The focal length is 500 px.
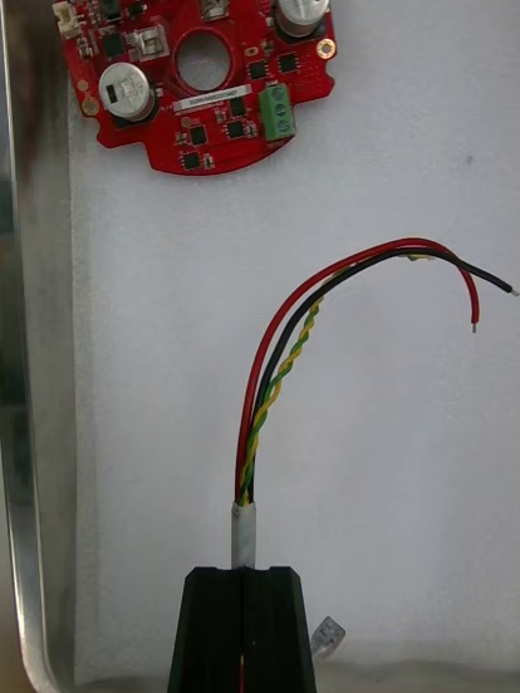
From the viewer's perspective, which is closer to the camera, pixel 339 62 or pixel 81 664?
pixel 339 62

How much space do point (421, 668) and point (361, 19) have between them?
0.258 metres

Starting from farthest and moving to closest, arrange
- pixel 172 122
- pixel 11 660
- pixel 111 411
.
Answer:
1. pixel 11 660
2. pixel 111 411
3. pixel 172 122

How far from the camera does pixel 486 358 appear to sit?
0.650 ft

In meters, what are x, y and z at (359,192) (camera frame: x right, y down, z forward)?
(0.037, -0.057, 0.185)

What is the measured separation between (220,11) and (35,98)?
0.225 feet

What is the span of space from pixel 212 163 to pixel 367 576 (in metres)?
0.180

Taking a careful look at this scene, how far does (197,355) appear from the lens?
19.5cm

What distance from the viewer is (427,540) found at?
0.211 meters

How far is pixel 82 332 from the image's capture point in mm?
192

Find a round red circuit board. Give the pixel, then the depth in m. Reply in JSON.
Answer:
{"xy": [199, 53], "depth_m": 0.170}

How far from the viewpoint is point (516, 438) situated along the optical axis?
20.4 cm

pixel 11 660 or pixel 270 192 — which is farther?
pixel 11 660

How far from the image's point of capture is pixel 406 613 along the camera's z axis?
8.50 inches

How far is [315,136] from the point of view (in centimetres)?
18.1

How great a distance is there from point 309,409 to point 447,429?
2.24 inches

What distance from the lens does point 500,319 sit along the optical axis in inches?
7.69

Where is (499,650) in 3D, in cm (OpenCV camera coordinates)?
(10.4, 13.2, 21.8)
